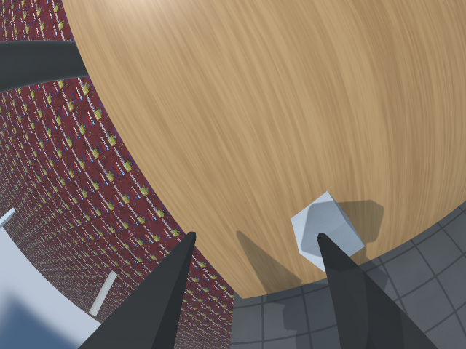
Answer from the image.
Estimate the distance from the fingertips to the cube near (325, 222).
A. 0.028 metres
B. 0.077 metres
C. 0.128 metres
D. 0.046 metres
D
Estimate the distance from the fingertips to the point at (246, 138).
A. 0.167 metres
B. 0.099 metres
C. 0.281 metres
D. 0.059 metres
D
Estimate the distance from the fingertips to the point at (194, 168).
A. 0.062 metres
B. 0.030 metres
A
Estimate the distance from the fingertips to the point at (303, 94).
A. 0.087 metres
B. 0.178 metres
A
